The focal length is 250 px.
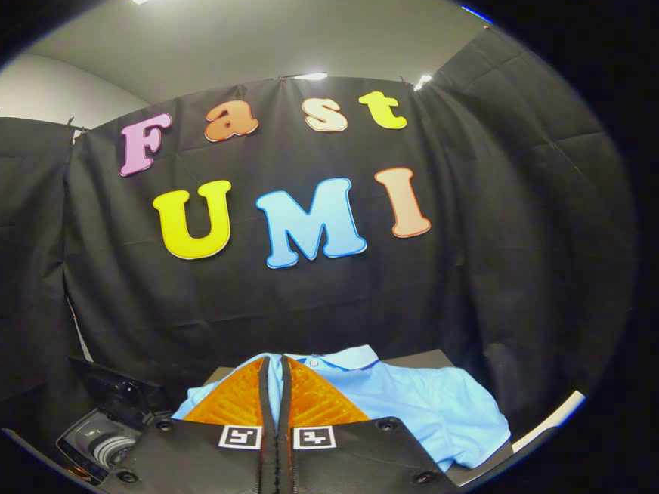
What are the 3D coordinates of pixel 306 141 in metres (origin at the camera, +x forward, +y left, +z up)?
(0.864, 0.070, 0.462)

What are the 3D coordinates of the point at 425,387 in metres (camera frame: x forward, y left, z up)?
(0.233, -0.124, -0.185)

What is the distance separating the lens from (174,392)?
2.242ft

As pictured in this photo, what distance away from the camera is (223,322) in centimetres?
78.8

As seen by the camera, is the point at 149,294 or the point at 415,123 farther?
the point at 415,123

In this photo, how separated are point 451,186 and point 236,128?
2.932 ft

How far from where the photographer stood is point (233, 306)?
80.1cm

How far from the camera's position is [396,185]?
2.866 ft

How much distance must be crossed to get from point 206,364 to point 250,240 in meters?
0.57

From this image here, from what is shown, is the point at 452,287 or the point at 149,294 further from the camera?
the point at 452,287

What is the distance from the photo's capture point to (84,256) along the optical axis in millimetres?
608

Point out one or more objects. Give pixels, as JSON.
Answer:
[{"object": "light blue polo shirt", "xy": [426, 410]}, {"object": "small washing machine", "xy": [105, 440]}]

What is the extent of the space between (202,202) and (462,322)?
1168 millimetres

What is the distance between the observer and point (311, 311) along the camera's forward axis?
2.739ft

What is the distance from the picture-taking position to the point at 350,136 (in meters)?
0.88

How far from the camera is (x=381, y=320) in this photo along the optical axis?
2.817ft

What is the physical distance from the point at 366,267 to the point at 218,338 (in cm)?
60.9
